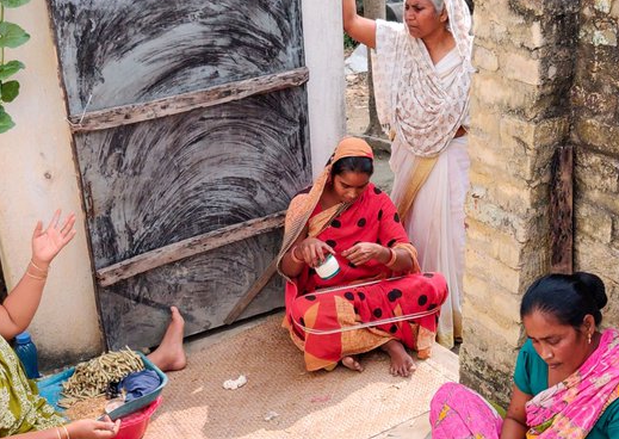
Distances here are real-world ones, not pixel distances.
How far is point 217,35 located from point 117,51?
563mm

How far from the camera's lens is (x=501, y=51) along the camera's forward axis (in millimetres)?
3529

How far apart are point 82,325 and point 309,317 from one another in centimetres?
122

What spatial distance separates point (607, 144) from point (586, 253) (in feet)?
1.46

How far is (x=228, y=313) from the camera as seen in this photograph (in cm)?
532

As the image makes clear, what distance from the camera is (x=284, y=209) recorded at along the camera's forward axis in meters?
5.33

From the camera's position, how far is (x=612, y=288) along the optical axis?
3513 mm

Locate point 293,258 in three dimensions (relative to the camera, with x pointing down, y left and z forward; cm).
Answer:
(20, 8, 490)

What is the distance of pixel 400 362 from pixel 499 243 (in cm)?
122

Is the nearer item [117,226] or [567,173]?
[567,173]

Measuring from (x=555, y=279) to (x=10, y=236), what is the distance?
2.70 m

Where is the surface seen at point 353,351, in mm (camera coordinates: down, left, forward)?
(679, -226, 4829)

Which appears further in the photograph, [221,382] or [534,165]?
[221,382]

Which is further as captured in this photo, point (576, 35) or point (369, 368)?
point (369, 368)

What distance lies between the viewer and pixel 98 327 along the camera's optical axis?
497 cm

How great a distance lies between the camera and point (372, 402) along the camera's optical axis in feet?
14.8

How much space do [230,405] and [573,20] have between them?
2401 mm

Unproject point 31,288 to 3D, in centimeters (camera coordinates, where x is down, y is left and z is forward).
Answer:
(30, 123, 410)

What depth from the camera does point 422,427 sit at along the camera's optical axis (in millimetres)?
4252

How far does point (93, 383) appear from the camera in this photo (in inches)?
178

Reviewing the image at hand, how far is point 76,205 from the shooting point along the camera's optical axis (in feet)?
15.4
